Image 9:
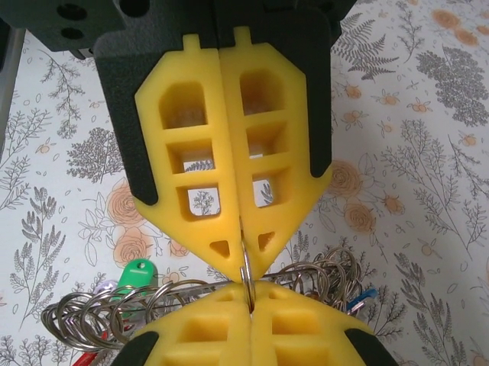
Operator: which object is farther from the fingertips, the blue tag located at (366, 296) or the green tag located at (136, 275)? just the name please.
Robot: blue tag
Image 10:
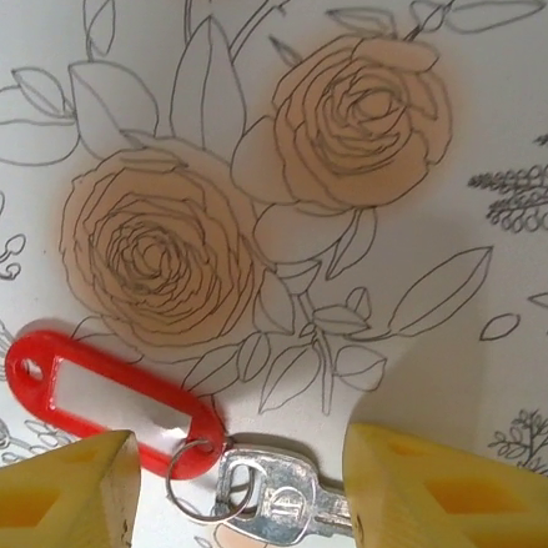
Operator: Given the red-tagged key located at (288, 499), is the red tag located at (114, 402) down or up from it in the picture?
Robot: up
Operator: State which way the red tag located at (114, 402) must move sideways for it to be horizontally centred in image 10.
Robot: right
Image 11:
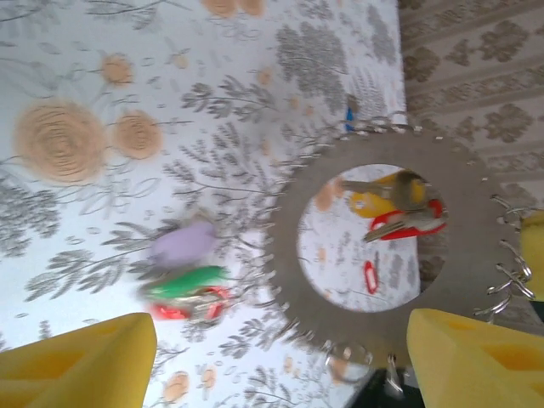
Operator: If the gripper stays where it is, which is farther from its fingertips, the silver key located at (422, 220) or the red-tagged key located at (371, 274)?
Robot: red-tagged key
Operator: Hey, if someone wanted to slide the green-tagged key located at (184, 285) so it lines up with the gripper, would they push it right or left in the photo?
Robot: right
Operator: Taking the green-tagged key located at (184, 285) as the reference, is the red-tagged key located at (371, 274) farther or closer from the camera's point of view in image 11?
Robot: farther
